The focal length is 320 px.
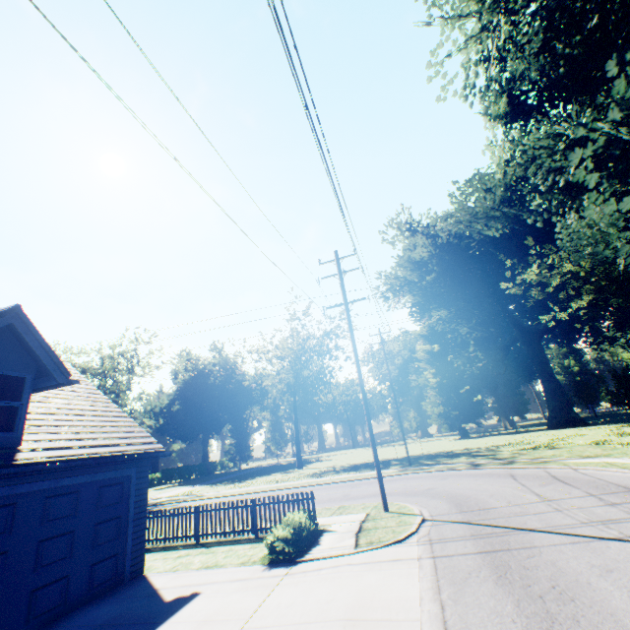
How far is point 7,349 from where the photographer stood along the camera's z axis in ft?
25.3

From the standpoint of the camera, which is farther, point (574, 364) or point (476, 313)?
point (574, 364)

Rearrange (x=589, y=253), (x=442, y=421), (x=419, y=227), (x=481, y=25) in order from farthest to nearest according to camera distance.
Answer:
1. (x=442, y=421)
2. (x=419, y=227)
3. (x=589, y=253)
4. (x=481, y=25)

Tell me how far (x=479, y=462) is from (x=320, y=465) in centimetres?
2530

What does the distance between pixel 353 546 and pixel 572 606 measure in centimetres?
526

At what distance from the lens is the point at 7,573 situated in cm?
664

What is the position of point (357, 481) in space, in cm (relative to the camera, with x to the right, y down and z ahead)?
(298, 1160, 2191)

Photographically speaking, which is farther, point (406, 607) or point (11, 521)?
point (11, 521)

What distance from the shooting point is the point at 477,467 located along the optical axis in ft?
64.1

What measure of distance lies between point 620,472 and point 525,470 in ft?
14.2

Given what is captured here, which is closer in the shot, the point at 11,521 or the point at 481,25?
the point at 11,521

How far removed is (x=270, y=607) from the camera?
636 cm

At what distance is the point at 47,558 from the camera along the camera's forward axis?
7391 millimetres

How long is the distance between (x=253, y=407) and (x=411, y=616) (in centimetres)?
6997

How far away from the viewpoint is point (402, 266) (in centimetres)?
4931

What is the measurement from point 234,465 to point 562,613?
2971 inches

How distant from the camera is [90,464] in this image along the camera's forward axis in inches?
331

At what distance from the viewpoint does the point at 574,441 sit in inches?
1016

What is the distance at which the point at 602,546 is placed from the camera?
6.78 meters

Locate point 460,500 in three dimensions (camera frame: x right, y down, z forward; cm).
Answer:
(574, 734, 1245)

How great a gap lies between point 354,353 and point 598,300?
23709 millimetres

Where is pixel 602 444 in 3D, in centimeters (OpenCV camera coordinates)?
(1965, 884, 2150)

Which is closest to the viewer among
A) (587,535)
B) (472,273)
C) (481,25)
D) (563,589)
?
(563,589)
